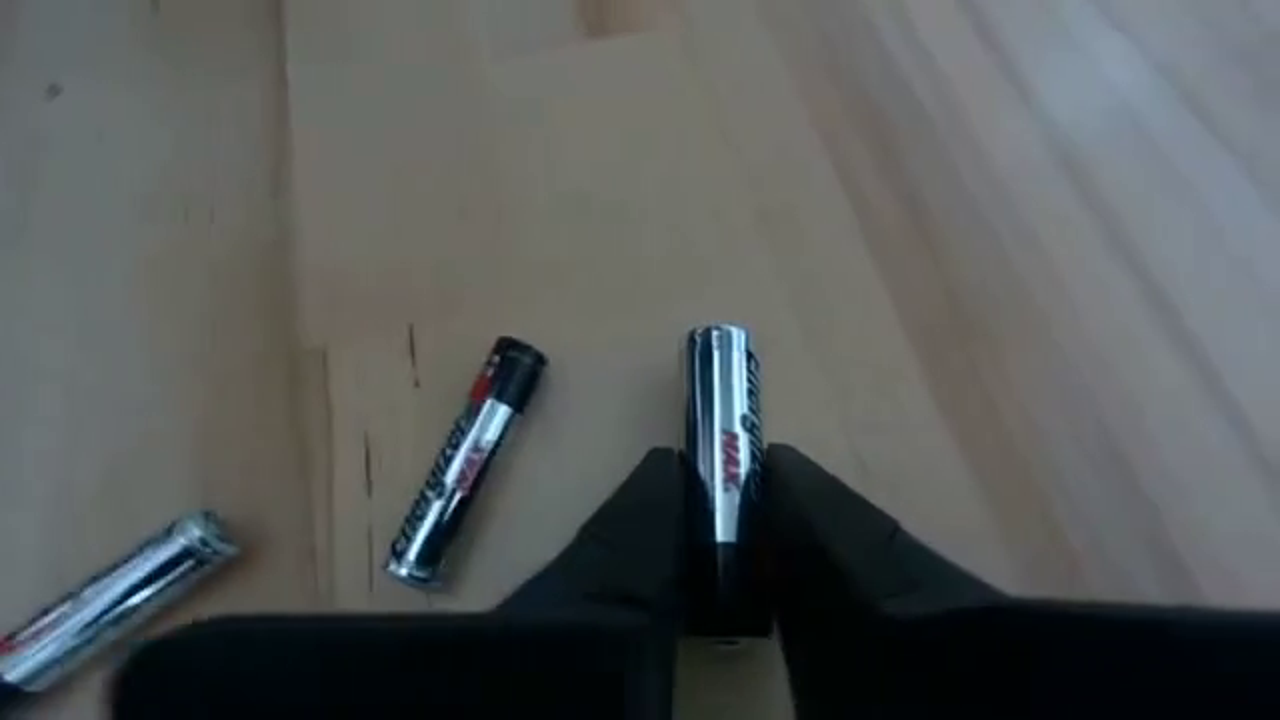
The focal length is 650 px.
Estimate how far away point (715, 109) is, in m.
0.137
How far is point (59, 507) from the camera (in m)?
0.104
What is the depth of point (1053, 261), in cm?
12.3
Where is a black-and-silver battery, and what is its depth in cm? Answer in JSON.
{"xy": [505, 383], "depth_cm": 10.6}
